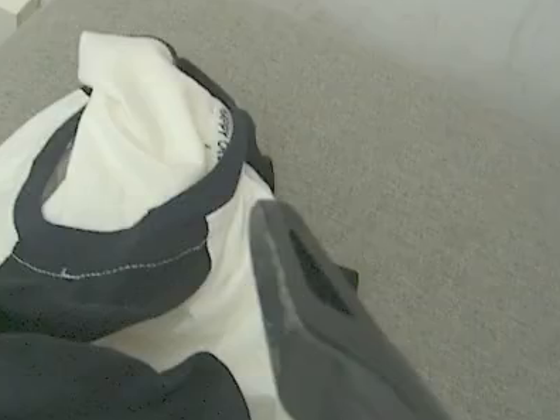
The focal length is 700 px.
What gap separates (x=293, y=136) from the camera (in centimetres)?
40.6

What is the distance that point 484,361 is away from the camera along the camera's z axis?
35.5cm

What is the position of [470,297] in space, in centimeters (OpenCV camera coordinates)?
(9.0, 4.2, 37.3)

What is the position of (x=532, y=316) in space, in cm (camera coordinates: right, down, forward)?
(12.0, 5.0, 37.8)

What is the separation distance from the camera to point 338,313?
3.27 inches

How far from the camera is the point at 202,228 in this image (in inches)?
10.53

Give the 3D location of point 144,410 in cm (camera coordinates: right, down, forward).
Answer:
(-4.4, 6.4, 22.7)

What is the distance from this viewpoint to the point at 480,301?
0.374m

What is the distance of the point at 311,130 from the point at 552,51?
0.235 metres

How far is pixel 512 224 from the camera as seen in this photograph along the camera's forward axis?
1.349 feet

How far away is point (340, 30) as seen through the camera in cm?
59.7

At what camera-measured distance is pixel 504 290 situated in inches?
15.01

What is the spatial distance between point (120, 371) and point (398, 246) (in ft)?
0.630

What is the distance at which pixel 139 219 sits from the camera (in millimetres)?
267

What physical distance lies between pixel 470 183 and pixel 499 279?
6.2cm
